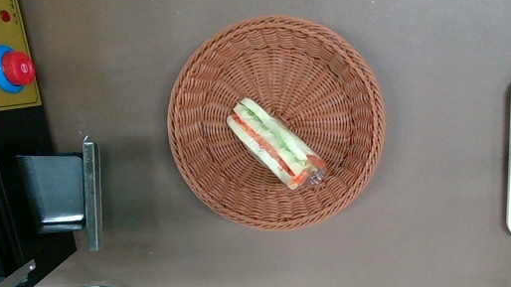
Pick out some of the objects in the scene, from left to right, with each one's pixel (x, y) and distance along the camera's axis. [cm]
wrapped sandwich: [281, 151], 47.7 cm
brown wicker basket: [301, 71], 53.7 cm

